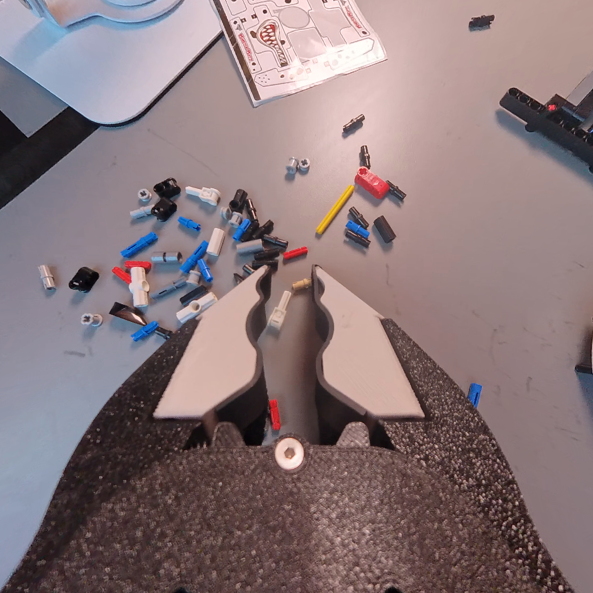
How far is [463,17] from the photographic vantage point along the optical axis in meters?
0.190

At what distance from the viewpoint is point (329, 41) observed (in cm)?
18.7

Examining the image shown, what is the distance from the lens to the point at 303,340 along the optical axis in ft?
0.489

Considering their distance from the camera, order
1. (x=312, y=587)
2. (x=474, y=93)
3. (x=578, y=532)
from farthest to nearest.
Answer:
(x=474, y=93)
(x=578, y=532)
(x=312, y=587)

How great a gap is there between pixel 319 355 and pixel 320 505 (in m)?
0.043

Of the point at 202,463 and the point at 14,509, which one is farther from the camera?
the point at 14,509

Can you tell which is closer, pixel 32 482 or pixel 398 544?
pixel 398 544

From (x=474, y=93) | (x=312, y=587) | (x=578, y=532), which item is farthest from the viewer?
(x=474, y=93)

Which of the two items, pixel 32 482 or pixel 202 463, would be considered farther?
pixel 32 482

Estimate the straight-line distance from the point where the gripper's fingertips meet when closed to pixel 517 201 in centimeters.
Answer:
15.1

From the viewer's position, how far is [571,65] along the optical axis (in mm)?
179

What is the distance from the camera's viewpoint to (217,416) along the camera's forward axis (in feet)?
0.209

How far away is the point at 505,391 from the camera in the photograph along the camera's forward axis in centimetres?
14.0

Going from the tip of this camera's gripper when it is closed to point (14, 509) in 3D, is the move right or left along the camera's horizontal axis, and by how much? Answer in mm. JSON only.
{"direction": "left", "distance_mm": 152}

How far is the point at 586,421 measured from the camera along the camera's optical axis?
5.33 inches

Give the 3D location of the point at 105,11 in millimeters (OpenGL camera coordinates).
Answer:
(-146, 219, -191)

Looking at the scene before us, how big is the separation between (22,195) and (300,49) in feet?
0.738

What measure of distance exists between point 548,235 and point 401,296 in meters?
0.101

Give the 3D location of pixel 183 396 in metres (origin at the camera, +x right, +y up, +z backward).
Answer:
(-0.031, -0.027, -0.068)

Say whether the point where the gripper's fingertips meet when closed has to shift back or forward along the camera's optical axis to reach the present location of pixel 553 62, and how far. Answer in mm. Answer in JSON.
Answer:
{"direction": "forward", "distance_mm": 27}

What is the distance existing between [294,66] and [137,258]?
0.178 meters

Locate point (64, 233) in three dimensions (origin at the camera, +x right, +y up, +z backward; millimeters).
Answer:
(-155, 42, -166)

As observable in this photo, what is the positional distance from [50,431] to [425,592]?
7.64 inches

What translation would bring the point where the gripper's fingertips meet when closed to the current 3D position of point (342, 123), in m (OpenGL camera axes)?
(0.033, 0.108, -0.024)

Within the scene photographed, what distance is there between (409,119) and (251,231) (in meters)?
0.137

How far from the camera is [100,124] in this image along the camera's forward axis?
0.181 metres

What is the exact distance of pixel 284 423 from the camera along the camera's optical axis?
0.140 m
